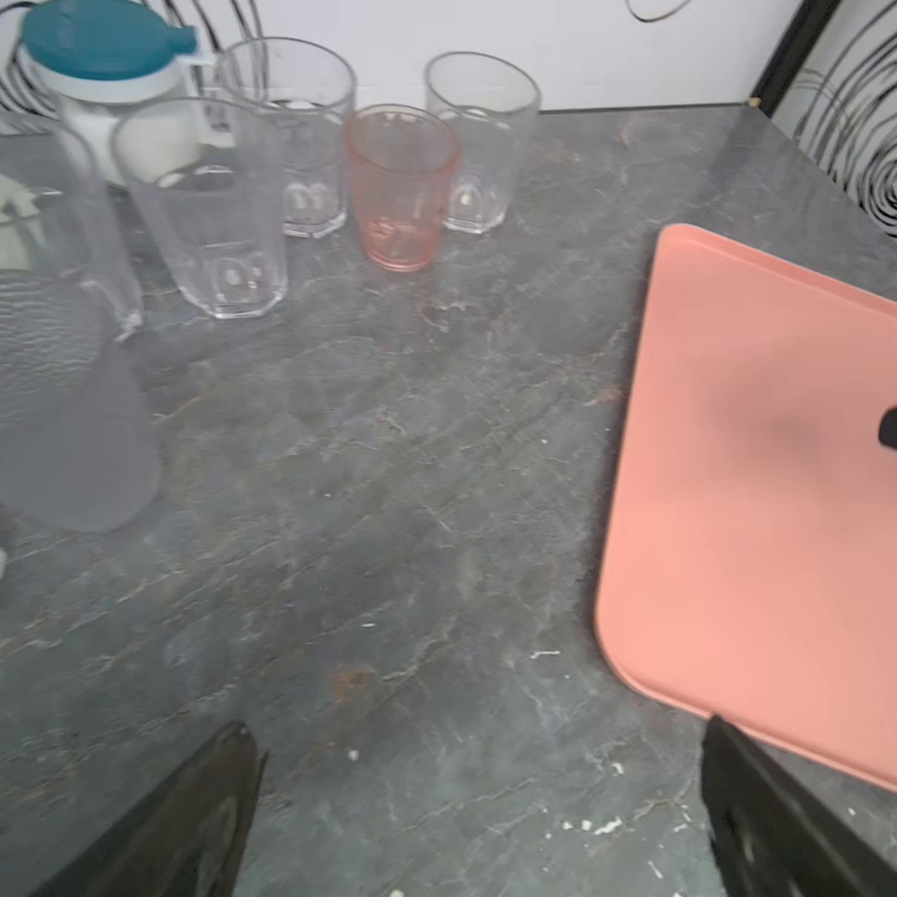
Operator: To reach the teal lid at (89, 39), how far do I go left or right, up or down, forward or back in mm?
Robot: Left by 239 mm, up by 165 mm, forward by 331 mm.
Operator: Is the tray at (816, 605) less than 200 mm away from the gripper tips or not?
Robot: No.
